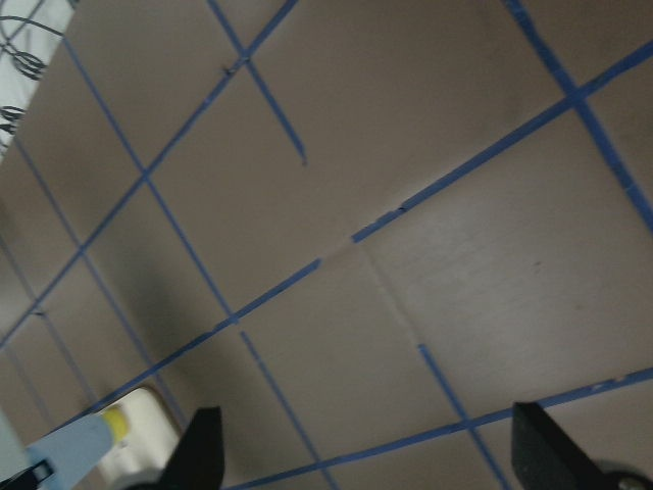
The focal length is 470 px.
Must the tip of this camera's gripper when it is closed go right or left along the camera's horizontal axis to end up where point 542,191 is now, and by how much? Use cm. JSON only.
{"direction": "right", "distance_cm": 17.5}

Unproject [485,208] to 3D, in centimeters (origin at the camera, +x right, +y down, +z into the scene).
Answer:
(14.6, -3.4, 44.4)

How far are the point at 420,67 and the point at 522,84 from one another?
0.298ft

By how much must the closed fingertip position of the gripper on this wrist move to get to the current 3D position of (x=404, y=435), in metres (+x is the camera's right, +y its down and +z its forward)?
(0.080, 0.172, 0.413)

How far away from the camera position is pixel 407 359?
0.539 meters

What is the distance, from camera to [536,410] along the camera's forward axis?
13.6cm

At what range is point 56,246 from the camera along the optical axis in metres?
0.843

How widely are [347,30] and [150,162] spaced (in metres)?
0.343

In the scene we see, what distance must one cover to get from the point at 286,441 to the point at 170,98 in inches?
19.58

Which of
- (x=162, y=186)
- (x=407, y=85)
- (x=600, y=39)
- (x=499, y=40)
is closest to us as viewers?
(x=600, y=39)

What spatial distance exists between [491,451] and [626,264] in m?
0.253

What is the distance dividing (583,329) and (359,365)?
0.252 meters

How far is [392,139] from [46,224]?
2.224 ft

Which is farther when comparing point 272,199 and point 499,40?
point 272,199

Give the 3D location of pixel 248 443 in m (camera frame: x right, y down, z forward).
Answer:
(-0.124, 0.307, 0.733)

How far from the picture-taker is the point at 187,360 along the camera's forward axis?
29.56 inches

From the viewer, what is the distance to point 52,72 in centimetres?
70.7

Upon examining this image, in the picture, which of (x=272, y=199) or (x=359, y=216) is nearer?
(x=359, y=216)

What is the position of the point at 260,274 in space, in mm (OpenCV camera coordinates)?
(-88, 38, 614)

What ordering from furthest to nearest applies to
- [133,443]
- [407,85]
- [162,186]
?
1. [133,443]
2. [162,186]
3. [407,85]

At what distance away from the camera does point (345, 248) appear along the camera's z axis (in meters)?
0.535

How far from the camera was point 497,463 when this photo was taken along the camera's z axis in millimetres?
520

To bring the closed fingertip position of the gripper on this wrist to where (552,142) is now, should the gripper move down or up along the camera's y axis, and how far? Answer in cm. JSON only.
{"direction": "up", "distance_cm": 14.4}

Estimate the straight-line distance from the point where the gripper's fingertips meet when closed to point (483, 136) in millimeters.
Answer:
331

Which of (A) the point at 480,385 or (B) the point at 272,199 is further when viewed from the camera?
(B) the point at 272,199

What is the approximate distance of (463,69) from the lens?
1.366ft

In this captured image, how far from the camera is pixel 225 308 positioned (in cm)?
66.9
